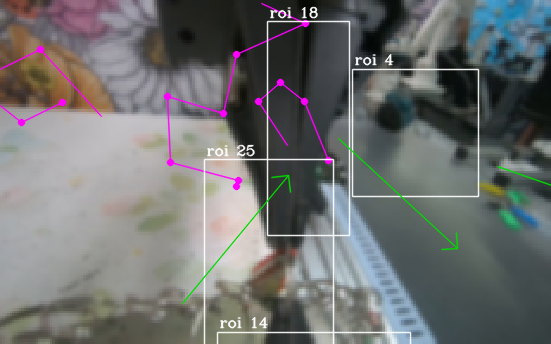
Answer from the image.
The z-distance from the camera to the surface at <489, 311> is 26.2 cm.
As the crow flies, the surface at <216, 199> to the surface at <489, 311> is 37.1 cm.
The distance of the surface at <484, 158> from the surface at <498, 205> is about 23.0 cm.
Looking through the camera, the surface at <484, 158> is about 60.1 cm away.
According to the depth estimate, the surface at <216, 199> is 36.9 cm from the camera.
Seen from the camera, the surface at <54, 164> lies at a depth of 39.6 cm.
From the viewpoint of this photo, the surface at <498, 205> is 43.1 cm away.
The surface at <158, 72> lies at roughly 61.8 cm from the camera.
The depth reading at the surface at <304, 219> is 8.4 cm.
